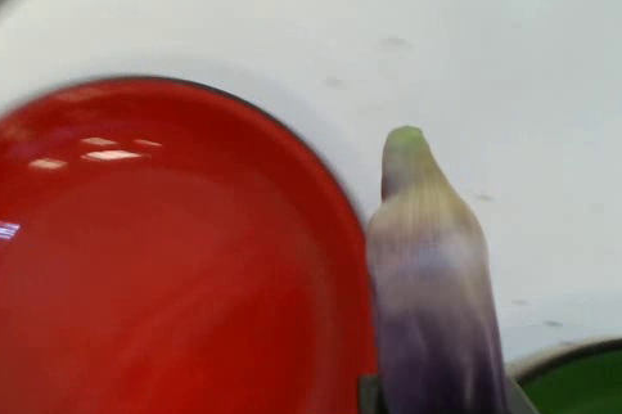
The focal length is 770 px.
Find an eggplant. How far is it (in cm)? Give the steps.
Pixel: (435, 322)
Edges: (376, 345), (497, 328)
Apparent size = √((497 − 376)² + (345 − 328)²) = 122 px
Real size ≈ 2.4 cm
Distance from the camera = focal length × real size / apparent size = 770 × 2.4 / 122 = 15.1 cm
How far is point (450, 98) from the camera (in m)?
0.408
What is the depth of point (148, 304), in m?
0.390
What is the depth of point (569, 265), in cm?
38.6
